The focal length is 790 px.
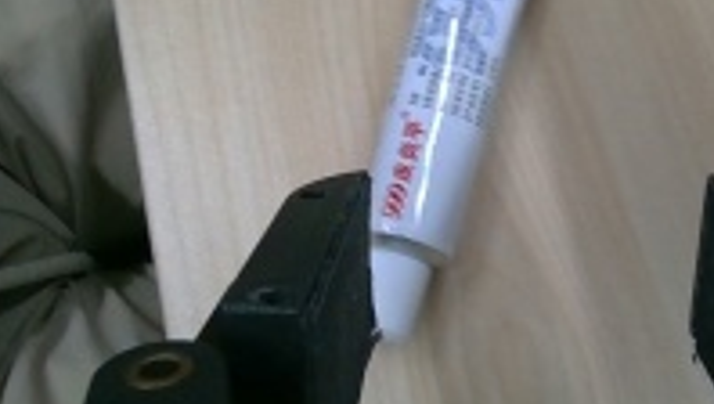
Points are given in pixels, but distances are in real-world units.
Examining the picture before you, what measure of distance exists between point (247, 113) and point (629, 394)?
109 millimetres

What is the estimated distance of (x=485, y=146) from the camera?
18.4 cm

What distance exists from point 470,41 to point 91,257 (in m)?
0.228

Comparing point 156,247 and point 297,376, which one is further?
point 156,247

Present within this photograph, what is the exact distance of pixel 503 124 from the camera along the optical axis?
18.5 cm

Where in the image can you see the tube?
[459,48]

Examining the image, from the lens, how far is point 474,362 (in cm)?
17.0

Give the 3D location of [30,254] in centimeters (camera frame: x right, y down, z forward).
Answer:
(-12.1, 1.9, 31.2)

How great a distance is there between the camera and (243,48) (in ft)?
0.649

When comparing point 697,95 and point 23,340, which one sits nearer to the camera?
point 697,95

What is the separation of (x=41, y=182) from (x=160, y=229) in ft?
0.537

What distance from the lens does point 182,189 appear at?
0.619ft

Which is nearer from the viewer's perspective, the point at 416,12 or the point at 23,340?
the point at 416,12

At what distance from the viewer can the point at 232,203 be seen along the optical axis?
0.611 feet

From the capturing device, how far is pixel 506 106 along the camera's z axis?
18.6 centimetres

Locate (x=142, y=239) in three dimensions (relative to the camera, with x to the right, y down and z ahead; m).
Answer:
(-0.091, 0.016, 0.353)

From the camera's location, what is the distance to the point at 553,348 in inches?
6.64
